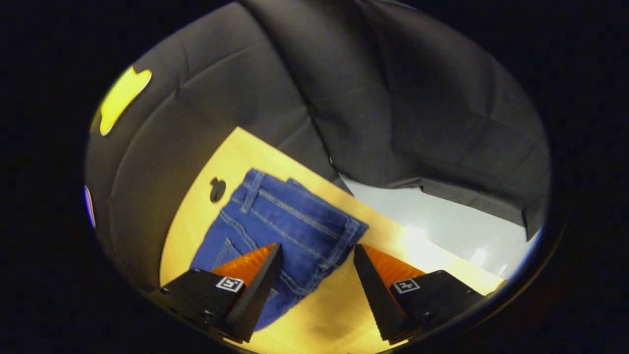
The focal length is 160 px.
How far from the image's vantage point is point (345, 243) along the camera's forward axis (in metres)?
0.140

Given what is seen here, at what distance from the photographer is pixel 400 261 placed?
0.090 metres

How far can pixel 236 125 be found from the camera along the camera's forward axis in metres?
0.322

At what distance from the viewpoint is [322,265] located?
0.437 ft

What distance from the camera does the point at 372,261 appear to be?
0.323 feet

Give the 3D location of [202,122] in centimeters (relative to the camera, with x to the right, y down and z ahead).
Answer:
(-24.3, -14.3, 25.0)

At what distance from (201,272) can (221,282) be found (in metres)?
0.017

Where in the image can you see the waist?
[290, 216]

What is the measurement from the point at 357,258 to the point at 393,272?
50mm

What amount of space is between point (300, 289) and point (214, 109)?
1.280ft

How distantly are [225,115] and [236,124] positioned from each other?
40mm

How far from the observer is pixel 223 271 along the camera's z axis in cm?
7.1

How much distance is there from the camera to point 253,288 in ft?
0.198

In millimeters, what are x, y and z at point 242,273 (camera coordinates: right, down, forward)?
(-45, 65, 73)

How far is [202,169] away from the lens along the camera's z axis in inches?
12.21
